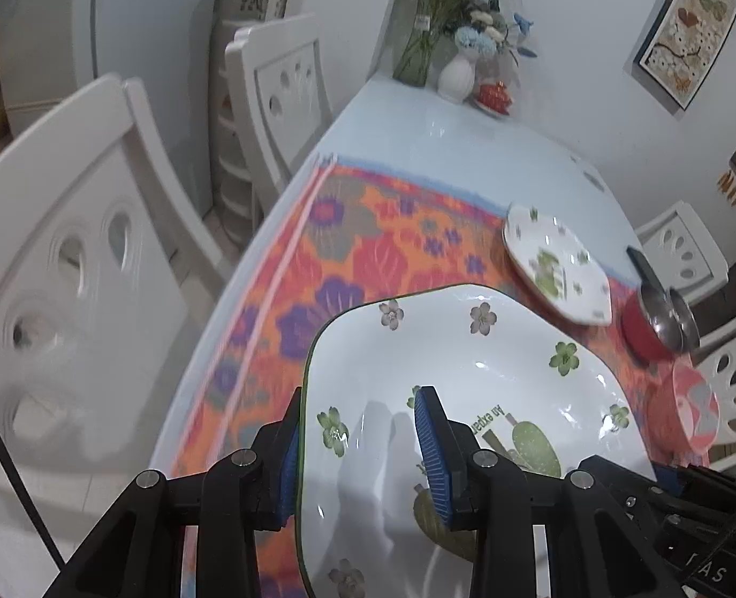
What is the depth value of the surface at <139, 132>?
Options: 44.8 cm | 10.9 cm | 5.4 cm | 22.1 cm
22.1 cm

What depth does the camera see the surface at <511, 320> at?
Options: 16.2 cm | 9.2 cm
16.2 cm

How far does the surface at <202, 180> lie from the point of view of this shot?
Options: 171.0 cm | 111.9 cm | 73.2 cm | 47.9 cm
111.9 cm

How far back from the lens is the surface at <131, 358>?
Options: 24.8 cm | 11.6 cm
24.8 cm

